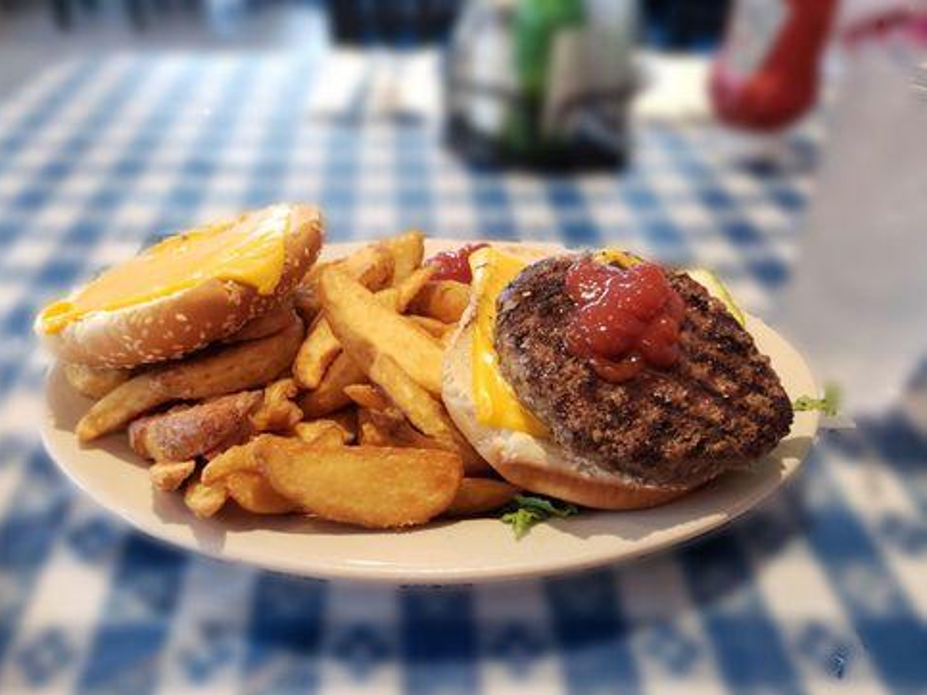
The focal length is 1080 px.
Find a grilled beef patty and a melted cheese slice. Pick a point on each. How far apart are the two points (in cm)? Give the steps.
Grilled beef patty: at (653, 402), depth ≈ 38.4 cm
Melted cheese slice: at (185, 267), depth ≈ 43.0 cm
Gap in the image plane ≈ 18.4 cm
Depth gap = 43.0 − 38.4 = 4.6 cm
Straight-line distance = √(gap in the image plane² + depth gap²) = √(18.4² + 4.6²) = 19.0 cm
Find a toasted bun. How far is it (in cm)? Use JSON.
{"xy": [187, 311], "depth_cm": 41.3}
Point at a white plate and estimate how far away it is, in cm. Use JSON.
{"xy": [434, 540], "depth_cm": 39.0}
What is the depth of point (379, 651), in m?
0.471
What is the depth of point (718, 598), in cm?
46.8
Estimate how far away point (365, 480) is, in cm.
39.2
